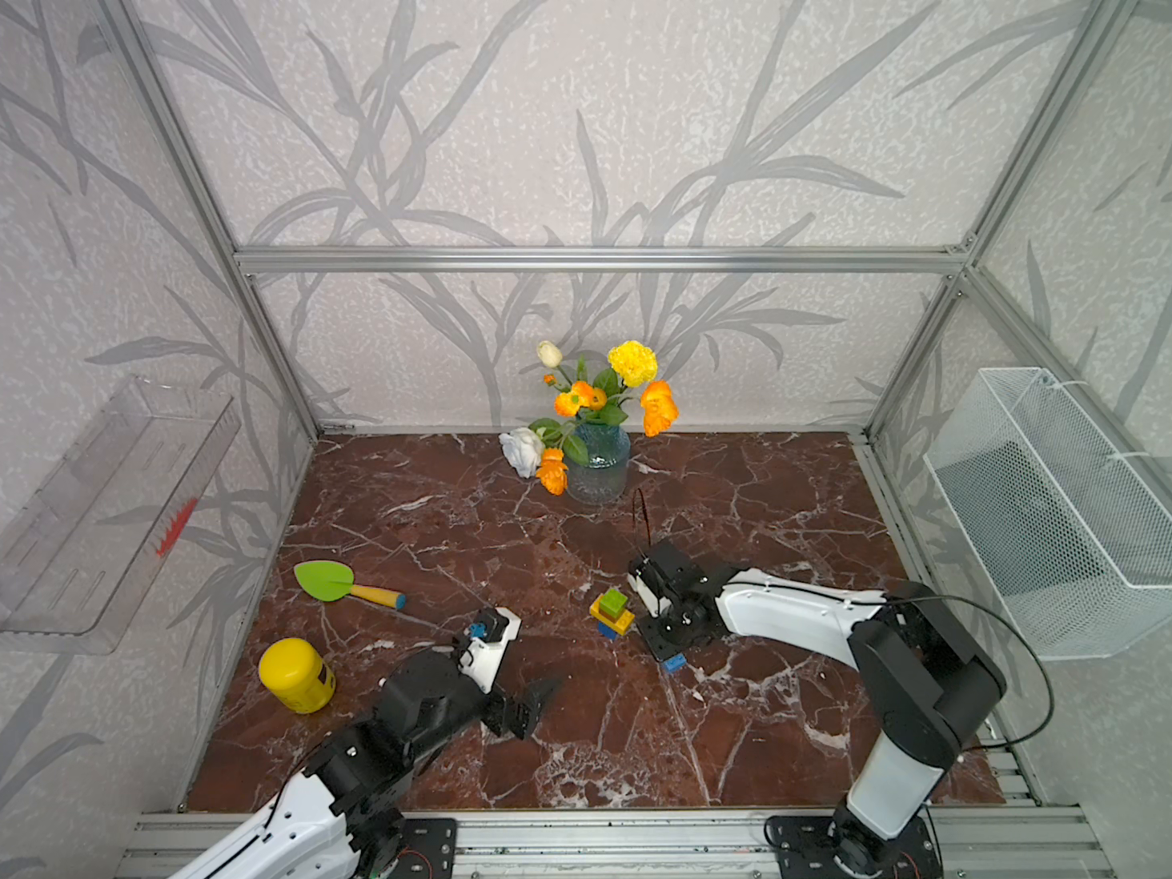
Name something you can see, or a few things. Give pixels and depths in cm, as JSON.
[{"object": "yellow plastic jar", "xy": [292, 669], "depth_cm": 79.9}, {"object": "aluminium frame crossbar", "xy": [242, 262], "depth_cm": 95.0}, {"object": "green toy shovel", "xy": [324, 580], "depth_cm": 100.4}, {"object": "aluminium front rail", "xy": [1011, 851], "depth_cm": 76.7}, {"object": "red pen", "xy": [174, 530], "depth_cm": 68.3}, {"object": "white wire mesh basket", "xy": [1093, 586], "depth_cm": 61.9}]
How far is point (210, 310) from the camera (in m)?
0.94
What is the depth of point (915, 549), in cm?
109.9
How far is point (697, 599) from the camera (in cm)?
68.1
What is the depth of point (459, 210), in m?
0.92
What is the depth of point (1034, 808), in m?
0.81
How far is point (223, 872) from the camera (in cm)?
48.7
